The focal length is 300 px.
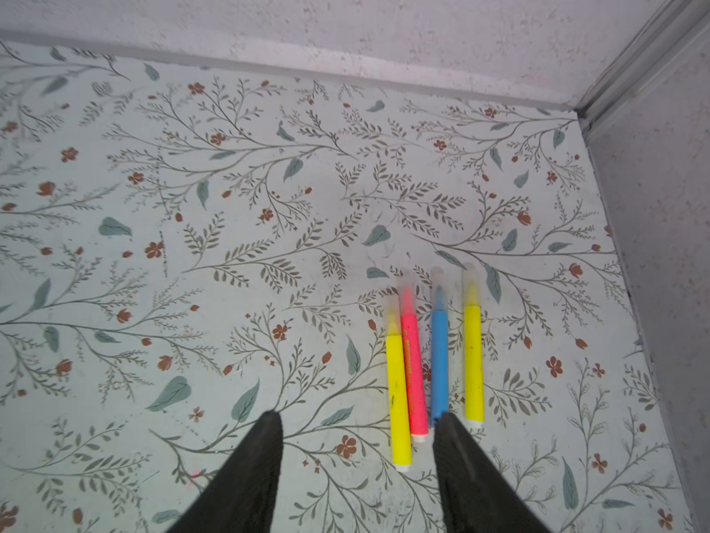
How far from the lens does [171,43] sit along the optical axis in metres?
0.383

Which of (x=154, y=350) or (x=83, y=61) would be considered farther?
(x=83, y=61)

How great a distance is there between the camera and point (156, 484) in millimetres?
230

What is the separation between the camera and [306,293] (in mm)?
287

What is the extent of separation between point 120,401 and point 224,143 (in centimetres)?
25.0

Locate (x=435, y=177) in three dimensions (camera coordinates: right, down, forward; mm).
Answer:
(95, -98, 345)

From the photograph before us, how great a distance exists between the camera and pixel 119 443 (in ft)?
0.775

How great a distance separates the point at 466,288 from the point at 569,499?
0.597 ft

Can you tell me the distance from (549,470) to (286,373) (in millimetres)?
239

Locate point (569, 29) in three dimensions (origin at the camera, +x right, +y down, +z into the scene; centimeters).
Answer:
(25.9, -26.6, 34.7)

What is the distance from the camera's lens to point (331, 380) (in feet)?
0.868

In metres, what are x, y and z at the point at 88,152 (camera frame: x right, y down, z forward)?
(-0.279, -0.112, 0.312)

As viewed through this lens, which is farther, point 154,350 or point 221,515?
point 154,350

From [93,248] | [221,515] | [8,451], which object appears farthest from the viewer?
[93,248]

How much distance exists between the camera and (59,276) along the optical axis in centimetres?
27.1

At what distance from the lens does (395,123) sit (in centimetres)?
36.5

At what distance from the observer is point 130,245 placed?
0.936 feet

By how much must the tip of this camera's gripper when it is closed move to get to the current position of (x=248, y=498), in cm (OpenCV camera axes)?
(-2.5, 0.1, -2.6)

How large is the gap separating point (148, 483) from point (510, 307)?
0.341 m

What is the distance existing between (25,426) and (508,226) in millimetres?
464

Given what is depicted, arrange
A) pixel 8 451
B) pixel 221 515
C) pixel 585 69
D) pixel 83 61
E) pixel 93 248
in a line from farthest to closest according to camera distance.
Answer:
pixel 585 69 → pixel 83 61 → pixel 93 248 → pixel 8 451 → pixel 221 515

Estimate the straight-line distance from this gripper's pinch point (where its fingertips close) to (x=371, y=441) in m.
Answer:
0.181

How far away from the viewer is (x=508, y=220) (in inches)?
13.16

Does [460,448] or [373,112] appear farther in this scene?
[373,112]

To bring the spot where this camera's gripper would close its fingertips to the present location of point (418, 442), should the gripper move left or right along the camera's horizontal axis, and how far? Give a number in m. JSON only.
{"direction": "right", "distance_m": 0.053}

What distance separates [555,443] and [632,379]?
0.343 ft

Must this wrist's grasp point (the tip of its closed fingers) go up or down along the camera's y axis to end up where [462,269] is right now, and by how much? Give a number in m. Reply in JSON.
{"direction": "up", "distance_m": 0.045}
